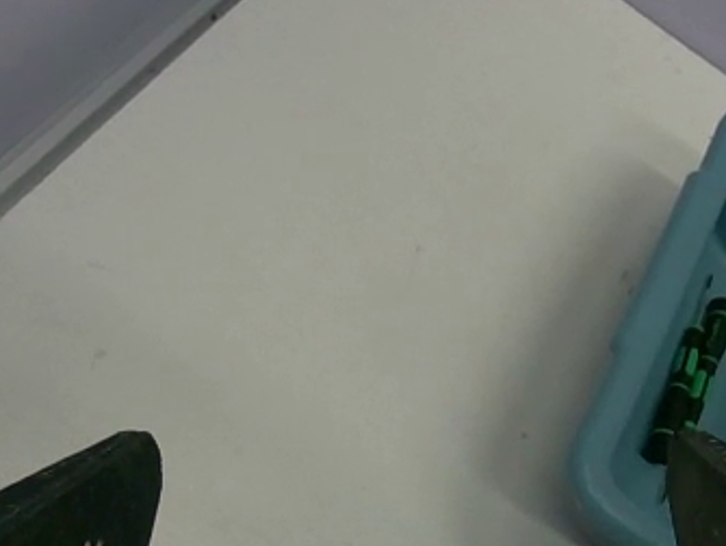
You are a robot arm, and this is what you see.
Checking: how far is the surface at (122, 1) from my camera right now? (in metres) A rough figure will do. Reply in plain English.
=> The surface at (122, 1) sits about 0.53 m away.
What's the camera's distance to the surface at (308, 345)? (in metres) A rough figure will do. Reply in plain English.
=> Somewhere near 0.45 m.
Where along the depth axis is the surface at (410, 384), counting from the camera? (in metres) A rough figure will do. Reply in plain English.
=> That's 0.45 m.
